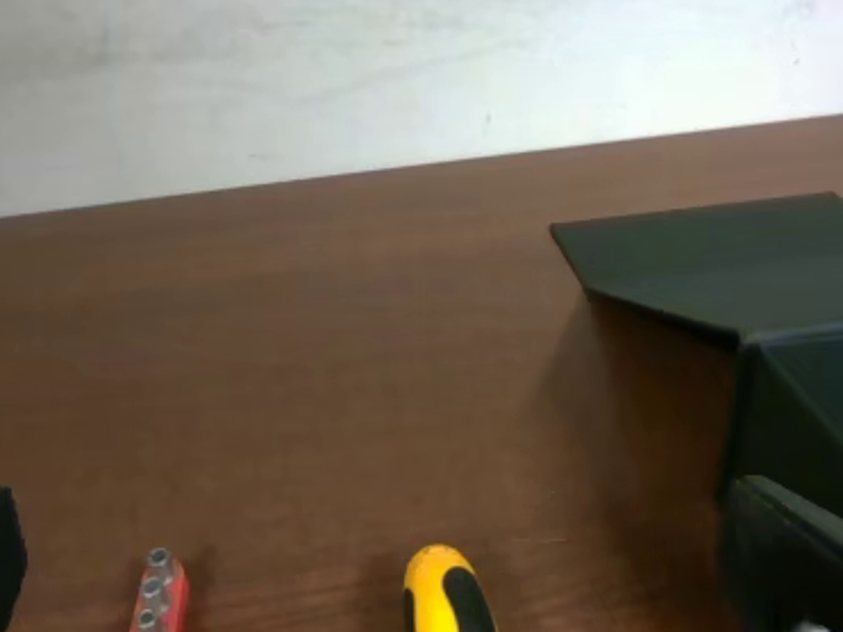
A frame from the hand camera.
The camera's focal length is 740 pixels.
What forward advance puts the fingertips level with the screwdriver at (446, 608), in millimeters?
95 mm

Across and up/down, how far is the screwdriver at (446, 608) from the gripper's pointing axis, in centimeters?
right: 2.4 cm / down: 13.6 cm

